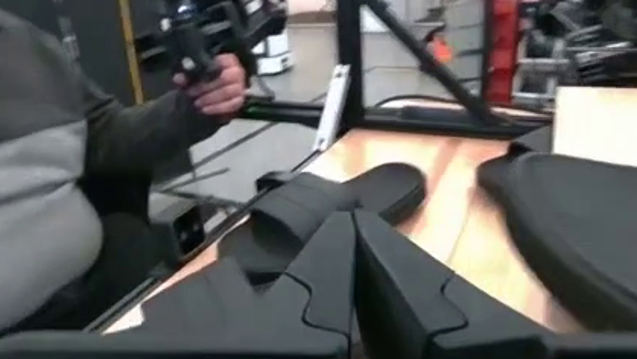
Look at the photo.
Query: If I'm looking through this camera, how far away is the spot at pixel (78, 327)? (in cm) Number only.
Result: 71.0
Query: From this vantage point, how far off is the spot at pixel (604, 306)? (in cm) Number only.
Result: 12.8
Query: Quick sanity check: the spot at pixel (397, 295) more than 4 cm out from the camera? (Y/N)
Result: Y
Query: How much distance separates the camera from the spot at pixel (169, 228)? (in cm) Number only.
Result: 44.0
Query: Could you work out the distance between the spot at pixel (122, 175) and the spot at pixel (78, 327)? (in cm) Number only.
Result: 29.8
